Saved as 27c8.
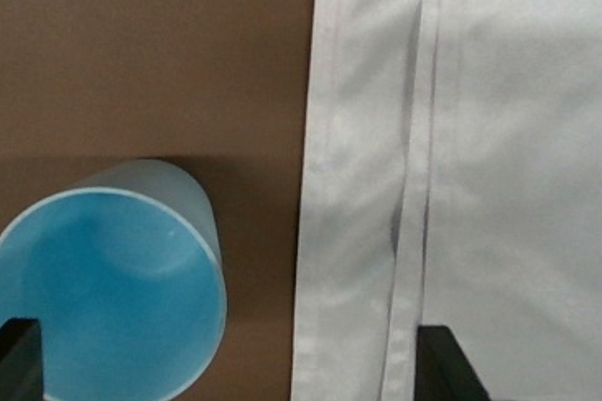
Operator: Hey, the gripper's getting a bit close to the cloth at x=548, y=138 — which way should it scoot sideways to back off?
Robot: left
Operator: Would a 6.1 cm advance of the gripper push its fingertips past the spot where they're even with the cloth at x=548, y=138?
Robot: no
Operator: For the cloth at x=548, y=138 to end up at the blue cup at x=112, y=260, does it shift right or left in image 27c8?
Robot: left
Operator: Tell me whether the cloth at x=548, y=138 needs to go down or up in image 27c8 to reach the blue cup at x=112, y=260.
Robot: down
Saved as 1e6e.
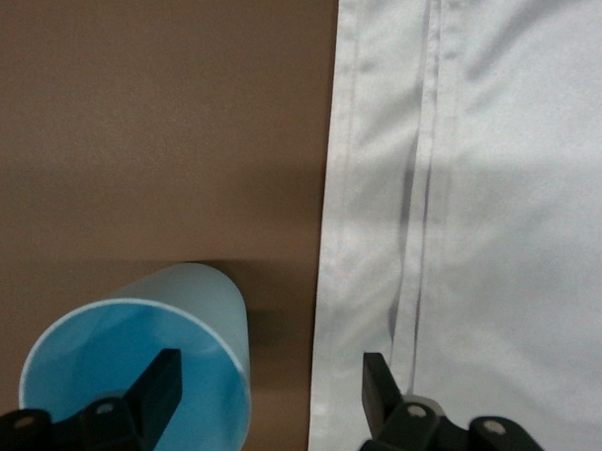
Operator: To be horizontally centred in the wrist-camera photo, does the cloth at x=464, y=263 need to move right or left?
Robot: left
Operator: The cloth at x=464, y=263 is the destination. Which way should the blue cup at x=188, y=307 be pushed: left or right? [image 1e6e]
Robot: right
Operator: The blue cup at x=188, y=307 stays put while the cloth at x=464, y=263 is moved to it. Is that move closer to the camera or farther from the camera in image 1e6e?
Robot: closer
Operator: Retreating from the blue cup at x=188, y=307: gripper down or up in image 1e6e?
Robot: down
